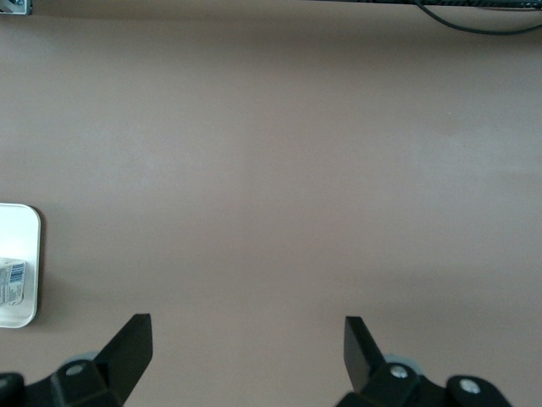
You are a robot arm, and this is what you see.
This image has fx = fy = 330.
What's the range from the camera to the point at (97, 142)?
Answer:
Roughly 22.7 inches
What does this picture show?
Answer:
A plain beige surface with two black gripper fingers at the bottom, part of a white tray holding a labelled item at the left, and a dark cable at the top right.
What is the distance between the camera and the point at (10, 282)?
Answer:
Roughly 21.7 inches
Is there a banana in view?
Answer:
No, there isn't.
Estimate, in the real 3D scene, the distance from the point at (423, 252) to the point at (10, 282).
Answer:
Roughly 28.0 inches
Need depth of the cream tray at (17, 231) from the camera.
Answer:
Roughly 22.7 inches
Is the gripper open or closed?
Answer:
The gripper is open.
